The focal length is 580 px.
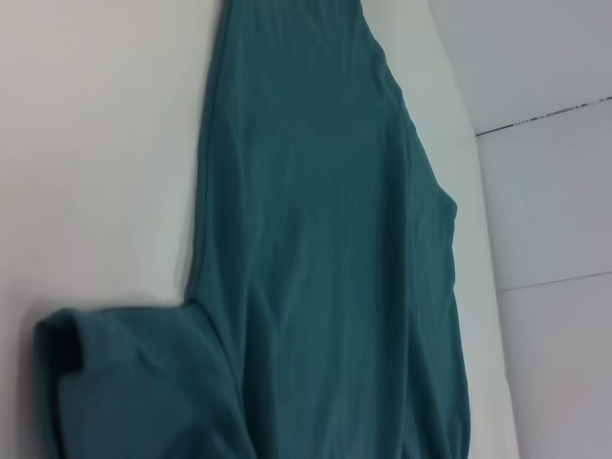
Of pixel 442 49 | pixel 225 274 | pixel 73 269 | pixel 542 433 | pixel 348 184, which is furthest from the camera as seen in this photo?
pixel 442 49

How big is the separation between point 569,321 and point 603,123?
43.5 cm

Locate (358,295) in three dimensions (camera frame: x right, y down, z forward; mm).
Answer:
(42, 45, 421)

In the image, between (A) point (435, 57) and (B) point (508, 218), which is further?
(B) point (508, 218)

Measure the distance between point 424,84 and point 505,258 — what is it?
17.40 inches

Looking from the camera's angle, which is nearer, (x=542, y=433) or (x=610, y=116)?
(x=542, y=433)

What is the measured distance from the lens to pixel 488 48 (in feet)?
3.738

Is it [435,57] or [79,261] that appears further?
[435,57]

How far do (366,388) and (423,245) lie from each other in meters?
0.273

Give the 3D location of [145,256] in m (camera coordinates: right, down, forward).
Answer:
(-0.060, 0.009, 0.226)

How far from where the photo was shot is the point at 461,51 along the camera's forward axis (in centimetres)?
114.7

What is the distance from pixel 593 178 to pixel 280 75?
96.1 cm

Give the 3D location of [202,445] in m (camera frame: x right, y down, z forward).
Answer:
(-0.037, 0.081, 0.224)

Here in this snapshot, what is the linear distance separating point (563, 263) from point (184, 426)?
40.03 inches

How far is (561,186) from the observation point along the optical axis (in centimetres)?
116.7

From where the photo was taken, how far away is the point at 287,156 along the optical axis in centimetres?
36.0

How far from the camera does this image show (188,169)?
265 mm

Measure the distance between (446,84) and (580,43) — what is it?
0.936 feet

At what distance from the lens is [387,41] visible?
0.706 meters

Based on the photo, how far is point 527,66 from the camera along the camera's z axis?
1165 mm

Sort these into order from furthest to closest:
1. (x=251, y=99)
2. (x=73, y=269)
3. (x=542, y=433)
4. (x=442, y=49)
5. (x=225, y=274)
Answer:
1. (x=442, y=49)
2. (x=542, y=433)
3. (x=251, y=99)
4. (x=225, y=274)
5. (x=73, y=269)

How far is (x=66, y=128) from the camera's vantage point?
0.203m

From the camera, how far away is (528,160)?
1.232 m
